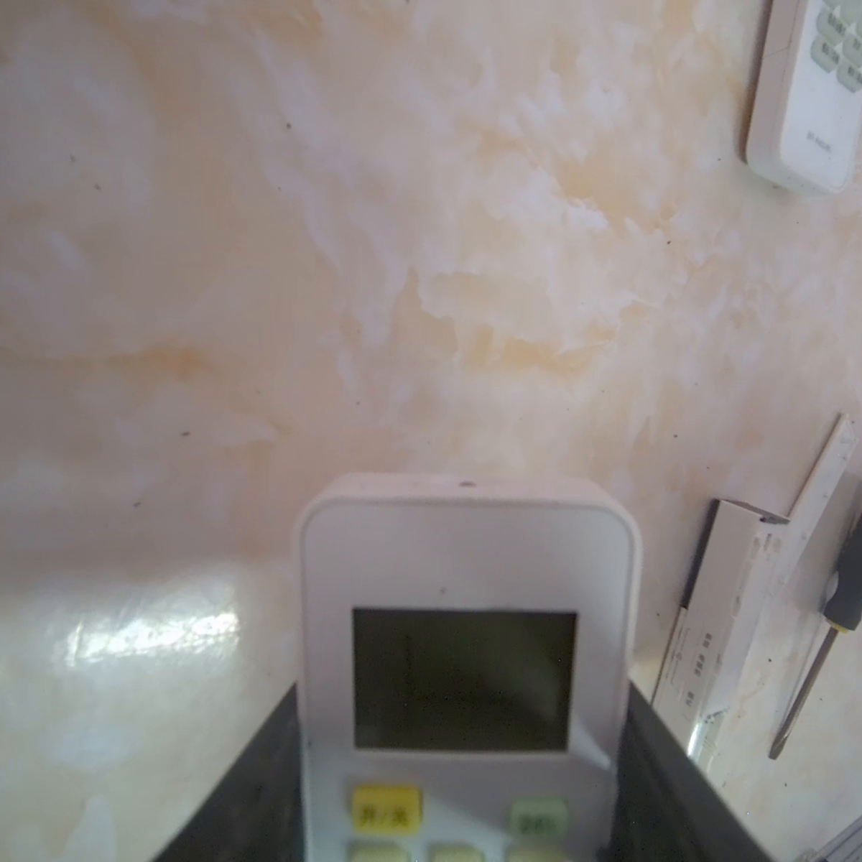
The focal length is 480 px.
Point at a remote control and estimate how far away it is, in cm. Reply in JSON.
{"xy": [463, 568], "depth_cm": 7.3}
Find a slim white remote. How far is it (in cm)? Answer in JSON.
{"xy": [720, 620], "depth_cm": 21.3}
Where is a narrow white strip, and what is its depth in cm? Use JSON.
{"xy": [824, 478], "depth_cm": 27.8}
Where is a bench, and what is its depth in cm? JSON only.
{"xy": [161, 299], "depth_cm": 10.0}
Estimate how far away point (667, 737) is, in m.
0.075
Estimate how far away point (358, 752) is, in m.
0.076
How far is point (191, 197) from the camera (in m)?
0.099
